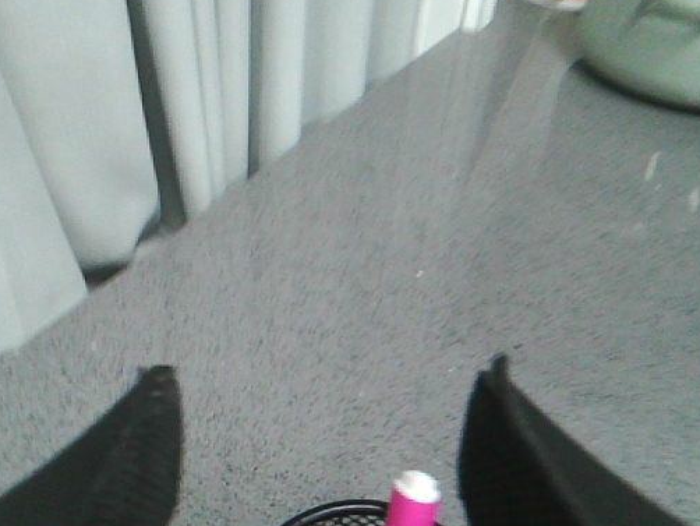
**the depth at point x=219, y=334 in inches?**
17.1 inches.

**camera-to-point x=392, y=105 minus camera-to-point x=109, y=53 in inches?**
11.0 inches.

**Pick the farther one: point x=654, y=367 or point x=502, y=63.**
Point x=502, y=63.

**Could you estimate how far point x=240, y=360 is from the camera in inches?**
16.5 inches.

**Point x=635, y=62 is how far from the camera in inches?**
28.4 inches.

